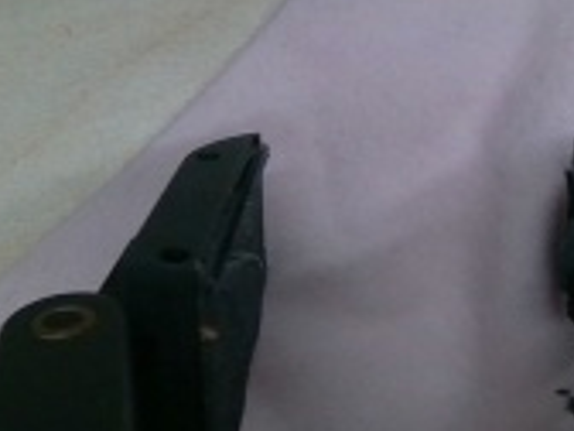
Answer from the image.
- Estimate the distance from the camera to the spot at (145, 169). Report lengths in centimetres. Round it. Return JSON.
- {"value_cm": 11}
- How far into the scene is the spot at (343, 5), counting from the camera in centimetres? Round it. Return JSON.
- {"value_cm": 12}
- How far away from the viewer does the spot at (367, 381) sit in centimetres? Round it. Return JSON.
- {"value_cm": 11}
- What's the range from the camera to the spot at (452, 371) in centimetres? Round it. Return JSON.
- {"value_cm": 11}
